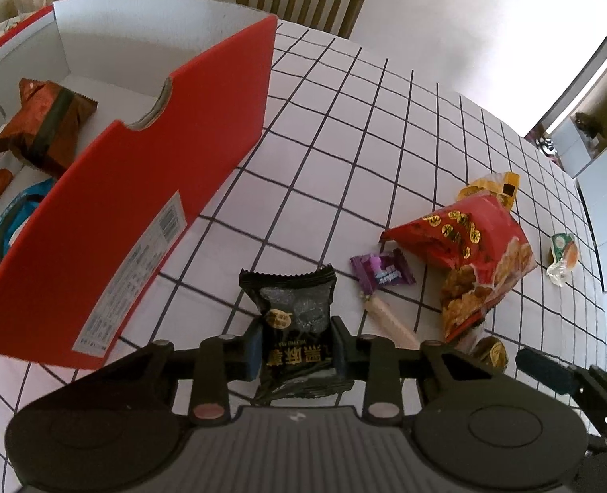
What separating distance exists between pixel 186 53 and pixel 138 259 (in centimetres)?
15.1

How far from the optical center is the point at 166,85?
93 millimetres

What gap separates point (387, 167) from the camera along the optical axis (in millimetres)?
236

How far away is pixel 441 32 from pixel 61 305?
3.496 ft

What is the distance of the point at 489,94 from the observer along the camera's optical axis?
802 mm

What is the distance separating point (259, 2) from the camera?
74.0cm

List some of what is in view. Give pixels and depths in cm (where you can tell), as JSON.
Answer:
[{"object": "black snack packet", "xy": [294, 306], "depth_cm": 13.3}, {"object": "purple candy", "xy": [382, 270], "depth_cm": 18.1}, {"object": "brown packet", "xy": [45, 126]}, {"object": "red box", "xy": [141, 209], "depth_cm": 11.7}, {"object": "blue-white packet", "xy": [13, 221]}]

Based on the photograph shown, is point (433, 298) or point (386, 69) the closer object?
point (433, 298)

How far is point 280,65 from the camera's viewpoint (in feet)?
0.890

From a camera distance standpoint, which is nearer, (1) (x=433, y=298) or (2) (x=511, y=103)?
(1) (x=433, y=298)

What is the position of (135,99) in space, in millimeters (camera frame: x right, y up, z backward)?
(-151, 134, -215)

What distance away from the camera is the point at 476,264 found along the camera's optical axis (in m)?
0.149

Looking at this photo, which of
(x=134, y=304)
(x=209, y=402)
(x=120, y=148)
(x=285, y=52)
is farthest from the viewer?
(x=285, y=52)

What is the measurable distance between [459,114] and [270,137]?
24.6 centimetres

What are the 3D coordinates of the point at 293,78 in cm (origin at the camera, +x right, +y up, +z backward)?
(-0.9, 16.7, -26.4)

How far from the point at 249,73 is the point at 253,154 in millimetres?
75

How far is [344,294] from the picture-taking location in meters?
0.182

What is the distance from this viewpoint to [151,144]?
0.102 metres
